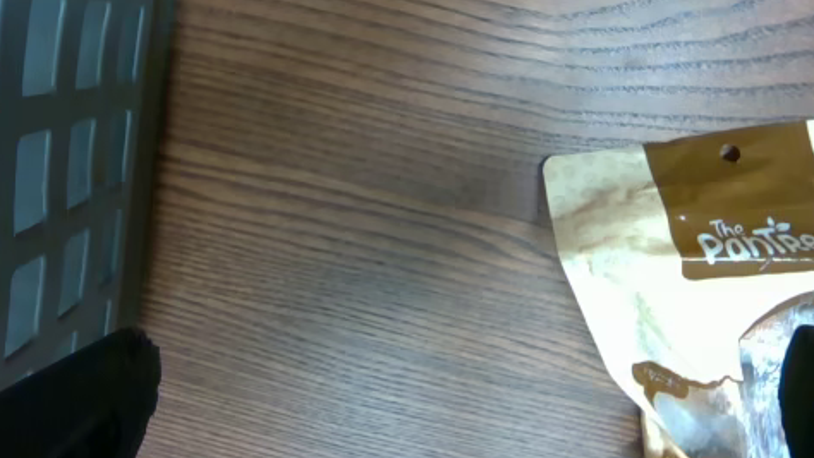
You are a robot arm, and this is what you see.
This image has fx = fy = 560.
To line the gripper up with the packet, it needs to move 10.7 cm to the right.
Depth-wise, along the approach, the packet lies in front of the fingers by 11.0 cm.
